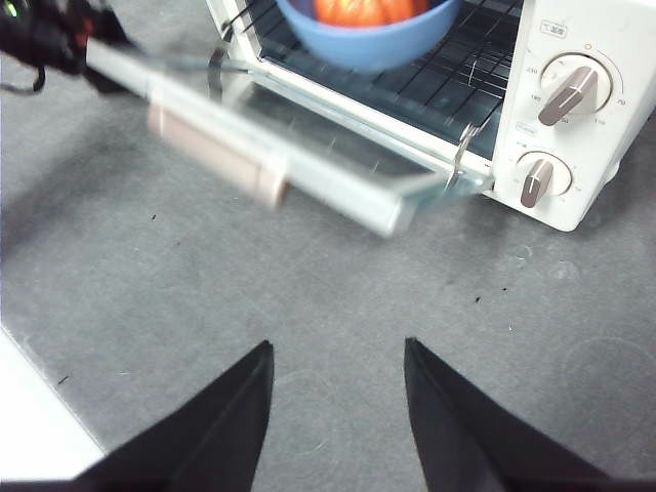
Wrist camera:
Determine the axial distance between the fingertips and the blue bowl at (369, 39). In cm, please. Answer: Approximately 19.6 centimetres.
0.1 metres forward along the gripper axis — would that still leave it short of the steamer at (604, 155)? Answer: Yes.
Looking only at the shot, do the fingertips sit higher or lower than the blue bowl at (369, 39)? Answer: In the shot, the fingertips appear lower than the blue bowl at (369, 39).
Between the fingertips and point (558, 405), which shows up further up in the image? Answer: In the image, the fingertips appear further up.
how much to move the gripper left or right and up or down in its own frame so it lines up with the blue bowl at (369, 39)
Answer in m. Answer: It's 0.019 metres to the right and 0.086 metres up.
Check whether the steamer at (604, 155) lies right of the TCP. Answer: Yes.
